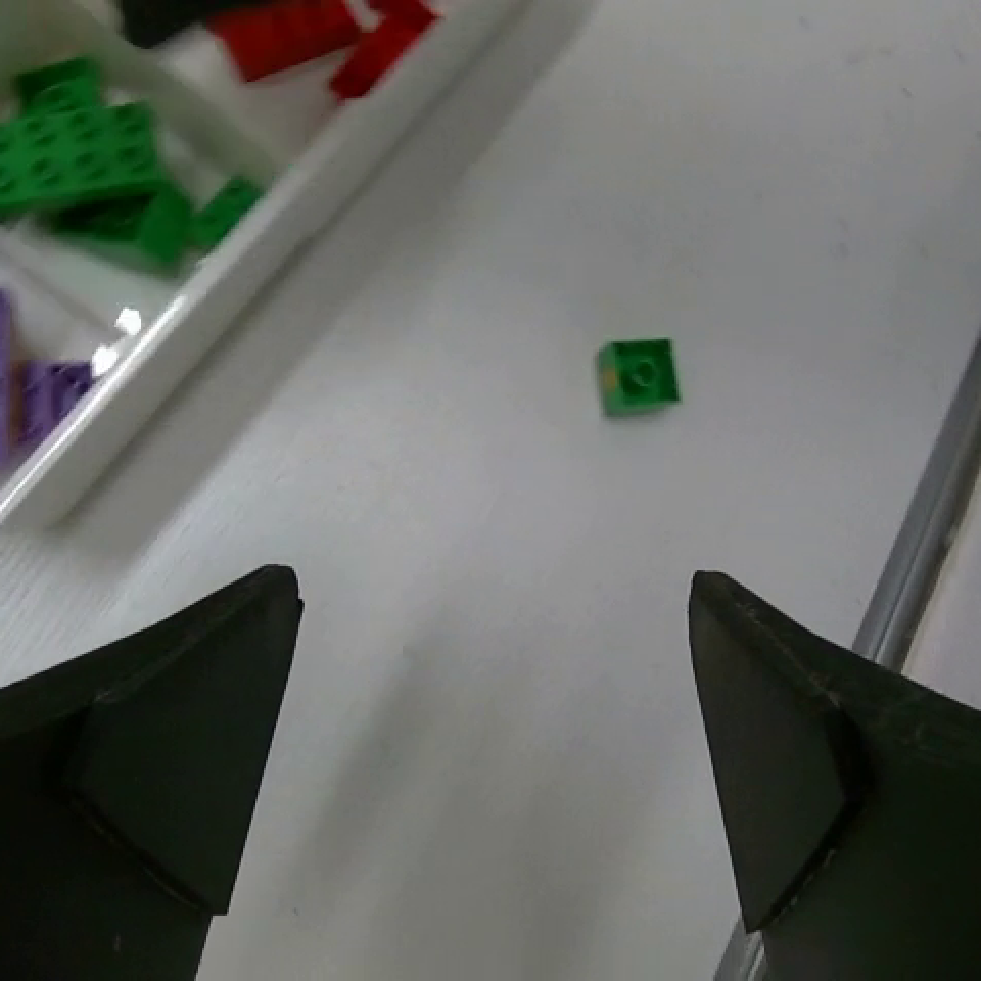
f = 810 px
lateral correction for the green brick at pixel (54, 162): left
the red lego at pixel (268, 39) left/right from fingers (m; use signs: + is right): -0.105
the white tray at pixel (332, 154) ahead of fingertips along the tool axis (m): 0.182
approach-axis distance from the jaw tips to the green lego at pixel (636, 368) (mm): 209
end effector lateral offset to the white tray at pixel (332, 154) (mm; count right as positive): -60
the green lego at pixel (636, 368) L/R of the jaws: right
